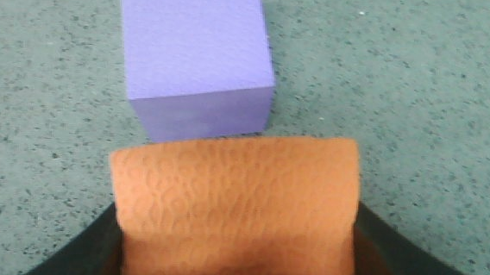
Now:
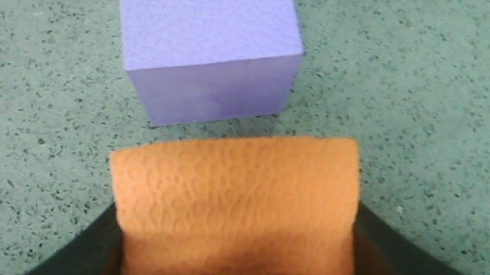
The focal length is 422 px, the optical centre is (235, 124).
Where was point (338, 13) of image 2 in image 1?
[314, 43]
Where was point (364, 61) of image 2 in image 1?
[336, 86]
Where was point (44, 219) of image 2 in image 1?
[57, 223]
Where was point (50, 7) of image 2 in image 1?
[62, 37]
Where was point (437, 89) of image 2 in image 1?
[400, 110]
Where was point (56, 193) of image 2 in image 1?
[68, 201]
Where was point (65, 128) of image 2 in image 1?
[76, 144]
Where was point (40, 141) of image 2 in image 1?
[53, 156]
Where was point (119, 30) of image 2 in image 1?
[122, 58]
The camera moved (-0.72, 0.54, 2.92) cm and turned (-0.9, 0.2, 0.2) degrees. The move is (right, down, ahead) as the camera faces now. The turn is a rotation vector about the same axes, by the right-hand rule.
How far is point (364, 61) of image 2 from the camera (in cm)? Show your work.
In image 1: (336, 86)
Lens distortion: small
Without the rotation = (336, 86) rotated by (0.9, -0.2, -0.2) degrees = (334, 79)
Parallax in x = 334 − 364 = -30 px
Pixels from centre = 334 − 235 = 99 px
Depth = (focal length × move right − pixels from centre × move ahead) / parallax = (422 × (-0.72) − 99 × 2.92) / (-30) = (-303.84 − 289.08) / (-30) = -592.92 / (-30) = 19.8 cm
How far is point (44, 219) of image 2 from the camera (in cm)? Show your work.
In image 1: (57, 223)
Lens distortion: small
Without the rotation = (57, 223) rotated by (0.9, -0.2, -0.2) degrees = (56, 217)
Parallax in x = 56 − 44 = 12 px
Pixels from centre = 56 − 235 = -179 px
Depth = (focal length × move right − pixels from centre × move ahead) / parallax = (422 × (-0.72) − (-179) × 2.92) / 12 = (-303.84 − (-522.68)) / 12 = 218.84 / 12 = 18.2 cm
